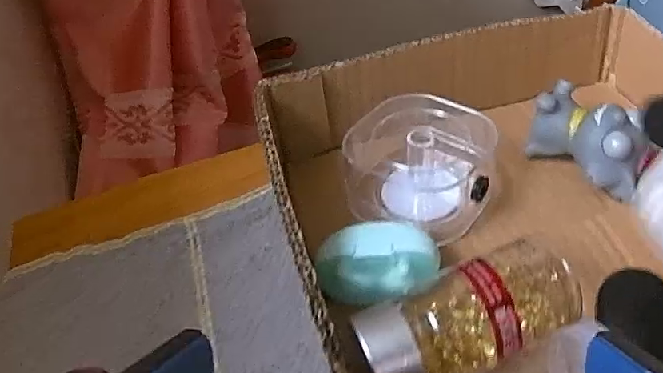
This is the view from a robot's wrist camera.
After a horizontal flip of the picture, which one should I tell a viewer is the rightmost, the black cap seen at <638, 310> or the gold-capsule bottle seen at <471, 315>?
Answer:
The gold-capsule bottle
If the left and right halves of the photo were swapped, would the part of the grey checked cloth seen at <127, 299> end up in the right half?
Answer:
Yes
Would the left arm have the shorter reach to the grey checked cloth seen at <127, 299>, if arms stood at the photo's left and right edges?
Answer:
Yes
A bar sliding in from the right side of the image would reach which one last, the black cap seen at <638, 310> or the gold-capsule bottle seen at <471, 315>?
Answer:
The gold-capsule bottle
